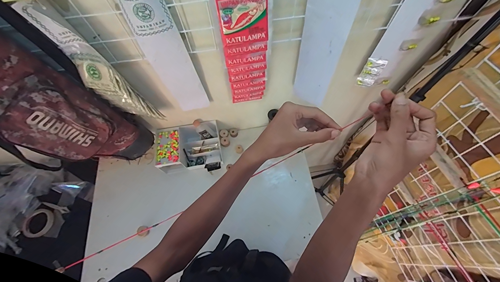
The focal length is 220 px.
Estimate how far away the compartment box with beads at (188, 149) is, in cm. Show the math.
Edges: (155, 146), (220, 146)
Real size ≈ 25.4 cm
Size in pixels = 220 − 155 = 65 px
Distance from the camera = focal length × real size ÷ size in pixels = 220 × 25.4 ÷ 65 = 86.0 cm
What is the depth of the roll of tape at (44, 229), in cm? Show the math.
Edges: (24, 235), (52, 211)
Real size ≈ 13.3 cm
Size in pixels = √((52 − 24)² + (235 − 211)²) = 37 px
Distance from the camera = focal length × real size ÷ size in pixels = 220 × 13.3 ÷ 37 = 79.1 cm
